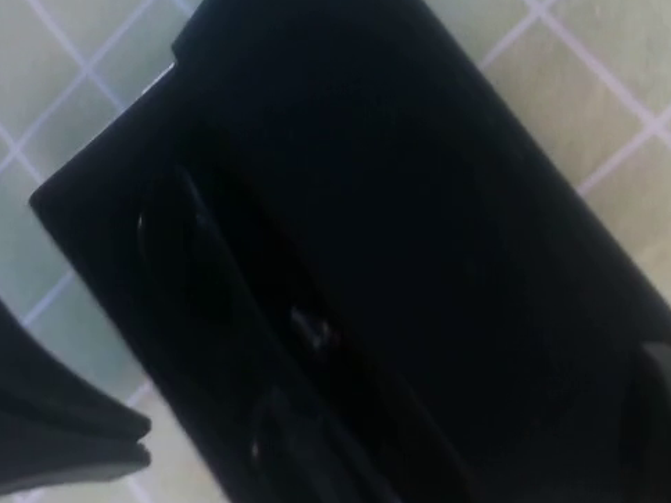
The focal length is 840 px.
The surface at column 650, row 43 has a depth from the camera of 233 mm.
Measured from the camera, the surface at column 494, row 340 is 212 mm away.
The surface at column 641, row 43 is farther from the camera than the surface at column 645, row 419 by 127 mm.
